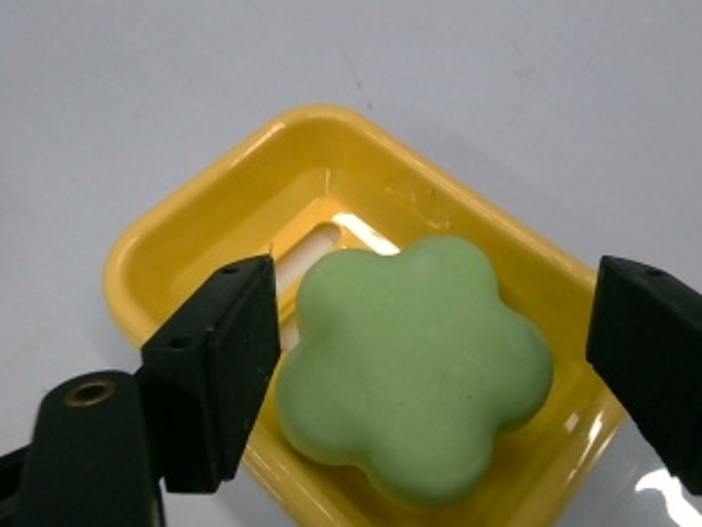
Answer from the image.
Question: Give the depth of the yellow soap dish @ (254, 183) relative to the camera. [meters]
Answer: Somewhere near 0.156 m.

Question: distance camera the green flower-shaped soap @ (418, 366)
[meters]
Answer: It's 0.108 m away.

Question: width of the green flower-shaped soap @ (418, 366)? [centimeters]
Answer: 5.7 cm, roughly.

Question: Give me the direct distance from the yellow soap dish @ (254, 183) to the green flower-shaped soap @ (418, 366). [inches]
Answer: It's about 3.3 in.

